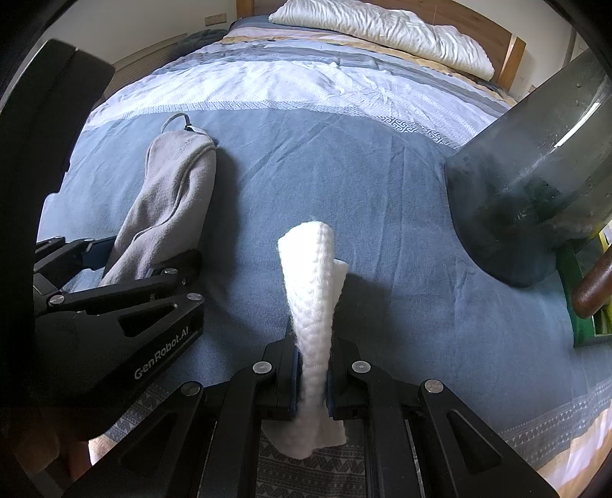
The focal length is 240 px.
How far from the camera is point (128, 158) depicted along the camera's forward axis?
18.3 centimetres

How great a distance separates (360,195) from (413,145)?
0.359 feet

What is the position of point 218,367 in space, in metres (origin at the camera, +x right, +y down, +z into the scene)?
(-0.044, 0.051, 0.102)

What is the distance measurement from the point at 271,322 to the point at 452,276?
11.3 cm

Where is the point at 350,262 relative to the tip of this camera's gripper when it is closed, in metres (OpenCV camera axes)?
(0.022, -0.037, 0.004)

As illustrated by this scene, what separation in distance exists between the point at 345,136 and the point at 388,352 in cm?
18.6

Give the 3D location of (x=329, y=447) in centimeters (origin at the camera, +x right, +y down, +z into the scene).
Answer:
(0.9, 8.4, 8.5)

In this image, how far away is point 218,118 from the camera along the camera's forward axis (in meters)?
0.219

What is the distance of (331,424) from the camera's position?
82 mm

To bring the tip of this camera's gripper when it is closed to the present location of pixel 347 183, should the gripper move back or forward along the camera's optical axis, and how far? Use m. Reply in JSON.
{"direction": "forward", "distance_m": 0.036}

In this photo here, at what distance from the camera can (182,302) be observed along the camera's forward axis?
0.089 meters

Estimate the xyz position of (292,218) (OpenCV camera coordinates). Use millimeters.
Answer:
(-11, -27, 146)

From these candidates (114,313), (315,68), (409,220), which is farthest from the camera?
(315,68)

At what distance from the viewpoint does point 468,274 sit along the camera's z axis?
0.134 m

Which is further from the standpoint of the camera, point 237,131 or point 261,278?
point 237,131

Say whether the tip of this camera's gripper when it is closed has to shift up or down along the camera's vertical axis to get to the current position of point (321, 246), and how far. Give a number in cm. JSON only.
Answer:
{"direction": "up", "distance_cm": 4.3}

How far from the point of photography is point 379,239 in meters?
0.142

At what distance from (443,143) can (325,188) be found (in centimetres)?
17.8

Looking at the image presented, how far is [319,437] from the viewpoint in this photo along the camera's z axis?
0.079 m

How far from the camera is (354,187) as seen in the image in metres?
0.164

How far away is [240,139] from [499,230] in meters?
0.226

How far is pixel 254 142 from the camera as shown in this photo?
0.624 feet

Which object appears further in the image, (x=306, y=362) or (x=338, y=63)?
(x=338, y=63)

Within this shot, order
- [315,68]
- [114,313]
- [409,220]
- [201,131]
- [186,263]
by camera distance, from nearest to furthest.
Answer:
[114,313] < [186,263] < [409,220] < [201,131] < [315,68]

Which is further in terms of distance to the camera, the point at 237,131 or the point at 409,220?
the point at 237,131

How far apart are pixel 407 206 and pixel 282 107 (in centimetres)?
18.8

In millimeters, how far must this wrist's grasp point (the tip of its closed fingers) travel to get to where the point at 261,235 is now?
61
